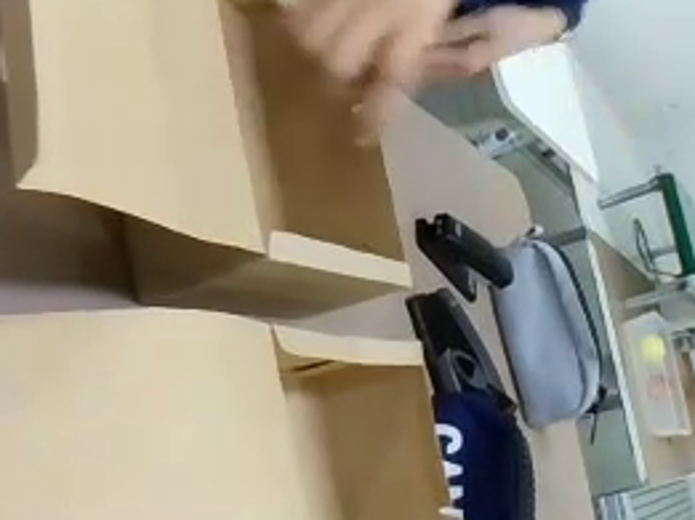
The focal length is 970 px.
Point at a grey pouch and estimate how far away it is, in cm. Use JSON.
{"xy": [544, 316], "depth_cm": 112.6}
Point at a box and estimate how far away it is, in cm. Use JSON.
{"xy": [155, 473], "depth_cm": 36.2}
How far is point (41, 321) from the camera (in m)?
0.327
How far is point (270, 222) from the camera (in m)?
0.651
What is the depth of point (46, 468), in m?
0.312
